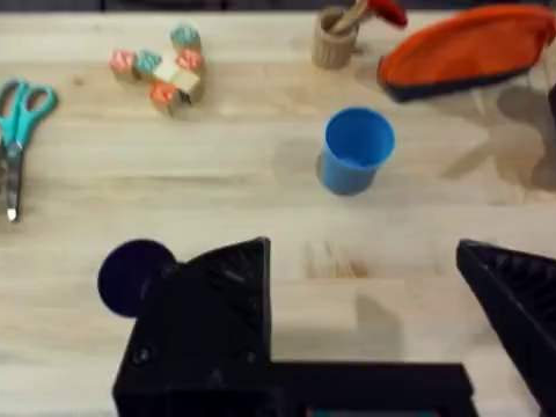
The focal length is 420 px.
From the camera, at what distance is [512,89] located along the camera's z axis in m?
0.600

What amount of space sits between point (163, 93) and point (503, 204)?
458 millimetres

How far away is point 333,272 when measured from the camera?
0.502 metres

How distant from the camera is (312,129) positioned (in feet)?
1.871

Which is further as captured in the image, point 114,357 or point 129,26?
point 129,26

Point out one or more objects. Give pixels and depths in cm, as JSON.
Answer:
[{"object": "blue cup", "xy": [358, 148], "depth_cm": 52.9}, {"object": "navy cup", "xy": [130, 276], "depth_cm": 43.2}]

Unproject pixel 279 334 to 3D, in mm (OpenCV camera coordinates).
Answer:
(2, 142, 476)

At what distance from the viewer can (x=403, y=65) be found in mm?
542

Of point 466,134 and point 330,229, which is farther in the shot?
point 466,134

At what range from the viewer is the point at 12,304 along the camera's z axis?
48.0 cm

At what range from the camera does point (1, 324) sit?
471 mm

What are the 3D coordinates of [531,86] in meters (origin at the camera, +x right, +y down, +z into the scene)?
(0.357, -0.172, 0.603)

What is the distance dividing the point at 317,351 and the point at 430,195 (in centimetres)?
24.1

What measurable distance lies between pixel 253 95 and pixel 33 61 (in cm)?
32.4

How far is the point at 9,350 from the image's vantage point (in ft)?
1.518

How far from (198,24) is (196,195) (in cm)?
27.8

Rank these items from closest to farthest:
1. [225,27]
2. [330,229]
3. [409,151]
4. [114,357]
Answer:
1. [114,357]
2. [330,229]
3. [409,151]
4. [225,27]

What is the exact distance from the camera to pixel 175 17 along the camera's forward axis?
644mm
